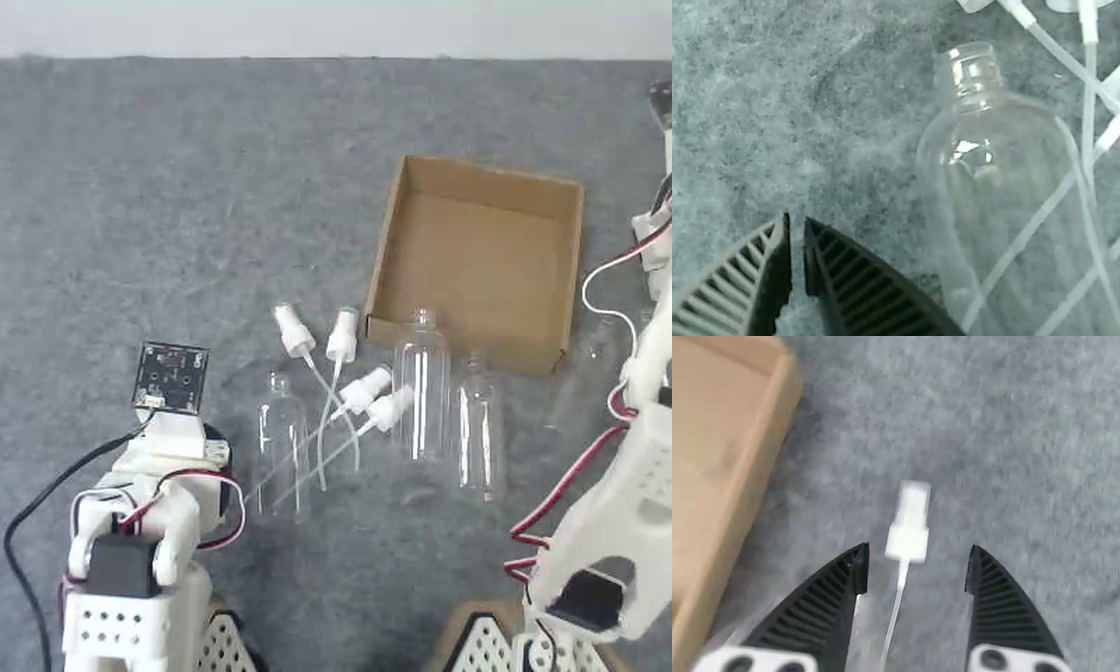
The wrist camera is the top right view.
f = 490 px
The uncapped bottle at [1022, 206] is at a depth of 151 mm.
As the crow flies, the surface at [825, 130] to the surface at [727, 335] is 79 mm.
Relative to the camera, the surface at [727, 335] sits at a depth of 86 mm.
The depth of the surface at [888, 169] is 152 mm.
Measured from the camera, the surface at [1079, 201] is 152 mm away.
